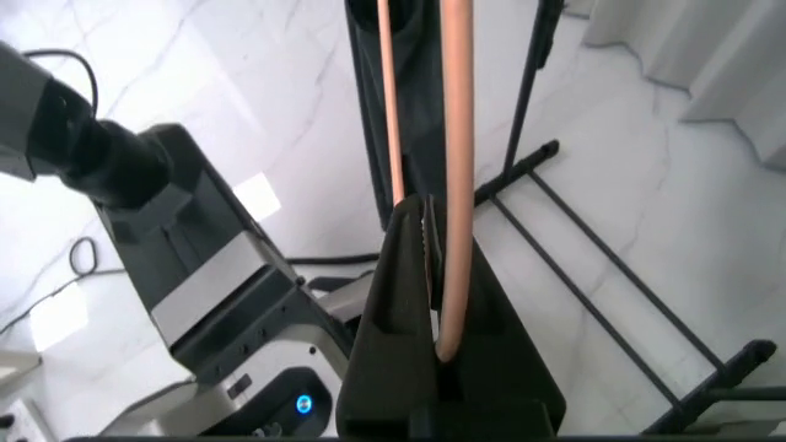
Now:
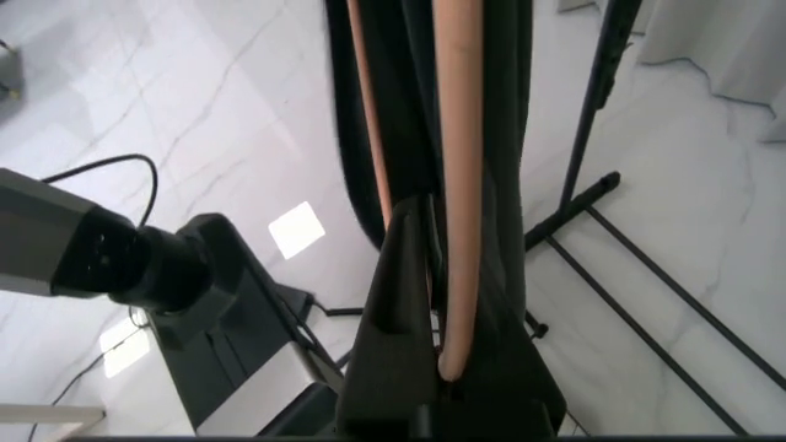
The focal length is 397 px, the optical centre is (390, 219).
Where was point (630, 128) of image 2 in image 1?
[571, 102]
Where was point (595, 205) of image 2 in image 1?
[536, 170]
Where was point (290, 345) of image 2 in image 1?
[244, 234]
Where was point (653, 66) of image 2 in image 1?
[595, 48]
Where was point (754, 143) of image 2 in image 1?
[674, 121]
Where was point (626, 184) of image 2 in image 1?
[565, 153]
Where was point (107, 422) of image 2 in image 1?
[43, 368]
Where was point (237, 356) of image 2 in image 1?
[193, 247]
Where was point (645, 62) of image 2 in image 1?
[588, 42]
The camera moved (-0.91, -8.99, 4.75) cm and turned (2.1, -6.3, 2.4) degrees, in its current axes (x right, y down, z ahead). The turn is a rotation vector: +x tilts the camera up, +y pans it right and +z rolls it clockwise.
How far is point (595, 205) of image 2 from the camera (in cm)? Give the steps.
Same point in image 1: (536, 170)
Lens distortion: small
Without the rotation = (536, 170) rotated by (-2.1, 6.3, -2.4) degrees = (585, 175)
Shift in y = 175 - 205 = -30 px
Pixels from centre = 175 - 219 = -44 px
Depth = (focal length × move down - pixels from centre × move ahead) / shift = (397 × (-8.99) - (-44) × 4.75) / (-30) = (-3569.03 - (-209)) / (-30) = -3360.03 / (-30) = 112.0 cm
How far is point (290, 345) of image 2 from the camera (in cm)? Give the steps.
Same point in image 1: (244, 234)
Lens distortion: small
Without the rotation = (244, 234) rotated by (-2.1, 6.3, -2.4) degrees = (293, 253)
Shift in y = 253 - 345 = -92 px
Pixels from centre = 253 - 219 = 34 px
Depth = (focal length × move down - pixels from centre × move ahead) / shift = (397 × (-8.99) - 34 × 4.75) / (-92) = (-3569.03 - 161.5) / (-92) = -3730.53 / (-92) = 40.5 cm
